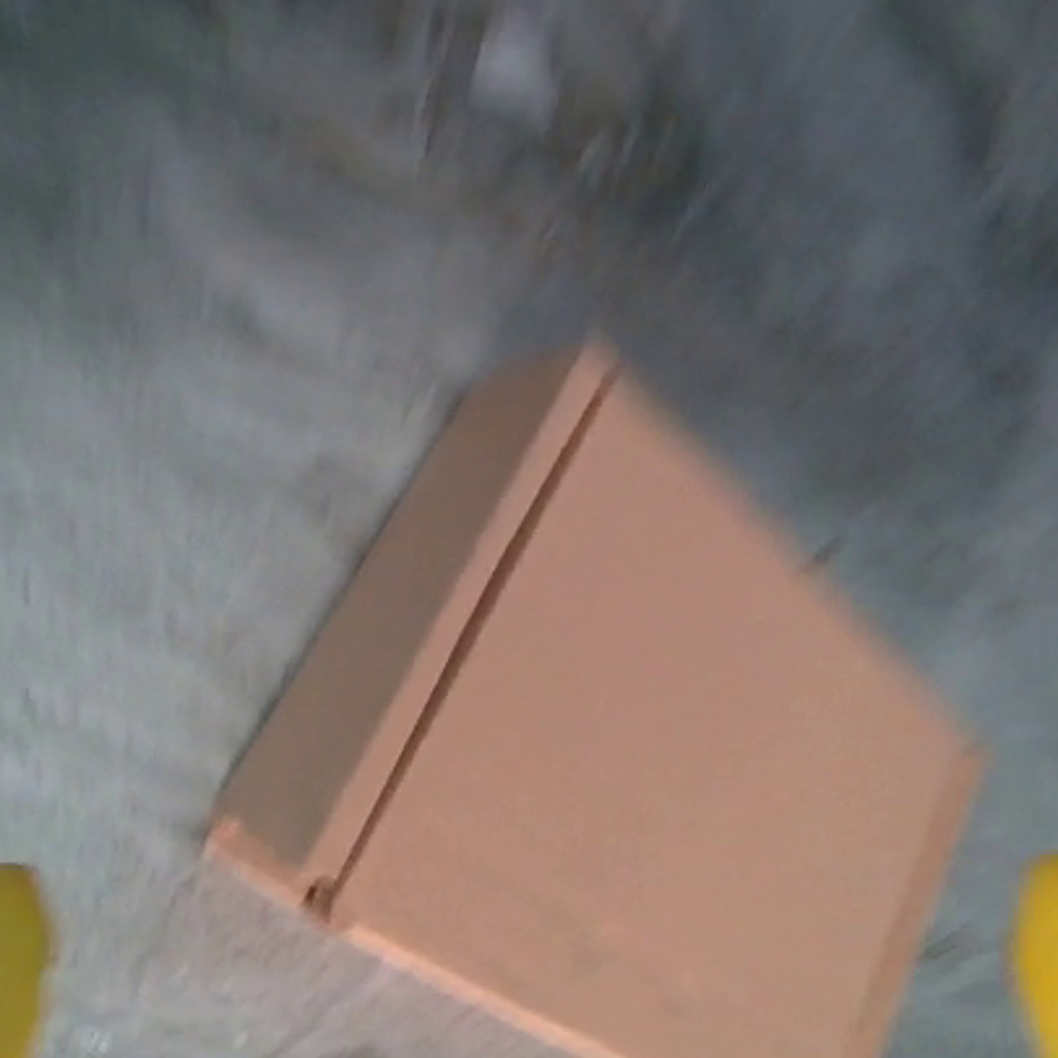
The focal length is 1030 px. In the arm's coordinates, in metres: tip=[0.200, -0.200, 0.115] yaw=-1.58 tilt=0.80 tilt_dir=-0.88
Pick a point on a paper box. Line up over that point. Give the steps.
Paper box: pixel (587, 759)
Where the gripper would land: (151, 756)
Error right in the picture ≈ 0.061 m
Error up in the picture ≈ -0.001 m
Picture right, in the arm's axes = (cos(yaw), sin(yaw)) = (cos(-1.58), sin(-1.58)) = (-0.009, -1.000)
Picture up, in the arm's axes = (-sin(yaw), cos(yaw)) = (1.000, -0.009)
Move = error right × picture right + error up × picture up = 0.061 × (-0.009, -1.000) + (-0.001) × (1.000, -0.009) = (-0.002, -0.061) m
Goal = tip + move = (0.200, -0.200) + (-0.002, -0.061) = (0.198, -0.261) m
Length of the move = √((-0.002)² + (-0.061)²) = 0.061 m
Lined up before moving (within 0.02 m)? 0.061 ≥ 0.02, so no
